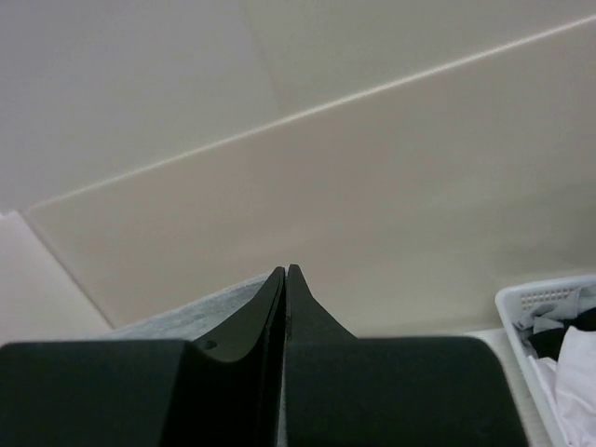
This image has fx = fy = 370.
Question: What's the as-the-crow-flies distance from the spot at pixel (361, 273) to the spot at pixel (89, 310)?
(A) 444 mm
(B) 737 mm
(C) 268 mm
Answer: B

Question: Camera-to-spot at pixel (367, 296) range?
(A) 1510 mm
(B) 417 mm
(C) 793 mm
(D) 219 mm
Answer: C

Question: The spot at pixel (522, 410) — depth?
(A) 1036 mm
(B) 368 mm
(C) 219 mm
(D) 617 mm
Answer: D

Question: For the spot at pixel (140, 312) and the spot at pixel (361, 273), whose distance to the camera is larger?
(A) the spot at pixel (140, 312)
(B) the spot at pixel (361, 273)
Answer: A

